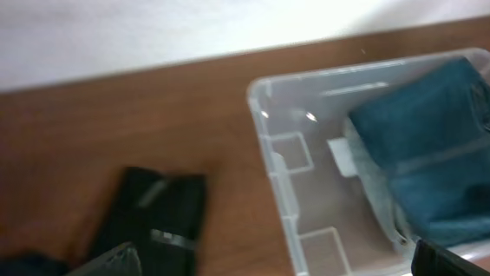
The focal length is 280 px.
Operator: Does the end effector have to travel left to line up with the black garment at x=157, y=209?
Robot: yes
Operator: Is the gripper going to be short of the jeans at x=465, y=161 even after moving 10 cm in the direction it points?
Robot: yes
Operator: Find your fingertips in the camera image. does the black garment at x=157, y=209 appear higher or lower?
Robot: In the camera image, the black garment at x=157, y=209 appears higher than the fingertips.
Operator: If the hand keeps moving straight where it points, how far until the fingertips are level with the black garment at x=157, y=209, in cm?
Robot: 23 cm along the approach axis.
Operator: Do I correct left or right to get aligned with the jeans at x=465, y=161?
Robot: Going by the photo, right.
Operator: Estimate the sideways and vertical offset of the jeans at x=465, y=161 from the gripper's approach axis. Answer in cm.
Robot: It's 25 cm right and 10 cm down in the gripper's frame.
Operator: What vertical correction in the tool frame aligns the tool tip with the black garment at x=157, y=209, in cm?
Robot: Move the gripper 15 cm down.
